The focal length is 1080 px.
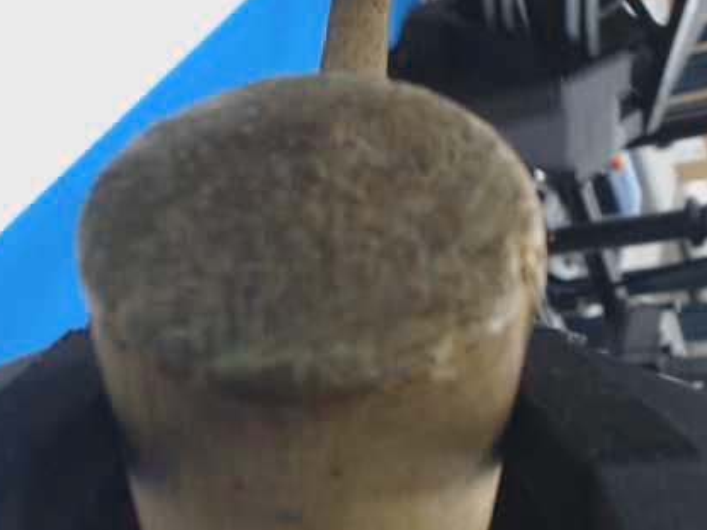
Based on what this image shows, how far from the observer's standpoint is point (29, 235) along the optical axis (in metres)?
0.383

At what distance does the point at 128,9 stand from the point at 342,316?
37.8cm

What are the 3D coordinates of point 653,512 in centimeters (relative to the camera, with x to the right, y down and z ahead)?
(2.5, 2.1, 9.2)

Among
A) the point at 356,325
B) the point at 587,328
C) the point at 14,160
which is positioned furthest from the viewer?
the point at 587,328

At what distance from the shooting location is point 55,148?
15.47 inches

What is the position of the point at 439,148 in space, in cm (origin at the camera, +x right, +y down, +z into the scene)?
(0.7, -1.0, 9.5)

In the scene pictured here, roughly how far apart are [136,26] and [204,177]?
365mm

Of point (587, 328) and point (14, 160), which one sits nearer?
point (14, 160)

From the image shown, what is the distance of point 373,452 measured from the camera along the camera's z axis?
0.085 meters

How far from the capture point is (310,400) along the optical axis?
7.9 centimetres

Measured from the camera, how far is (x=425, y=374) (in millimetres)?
80

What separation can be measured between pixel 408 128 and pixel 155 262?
2.6 cm

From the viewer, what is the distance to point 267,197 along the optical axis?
9.0cm

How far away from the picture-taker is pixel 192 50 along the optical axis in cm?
47.0

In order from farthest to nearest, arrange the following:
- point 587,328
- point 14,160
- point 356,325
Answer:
point 587,328 > point 14,160 > point 356,325

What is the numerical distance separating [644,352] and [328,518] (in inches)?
33.00

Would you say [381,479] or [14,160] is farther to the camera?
[14,160]

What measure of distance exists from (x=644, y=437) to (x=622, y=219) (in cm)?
73.4

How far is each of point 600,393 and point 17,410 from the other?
0.196 ft

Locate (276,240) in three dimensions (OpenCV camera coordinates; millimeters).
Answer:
(-6, -2, 87)

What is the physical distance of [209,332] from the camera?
81mm

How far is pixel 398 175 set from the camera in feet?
0.303
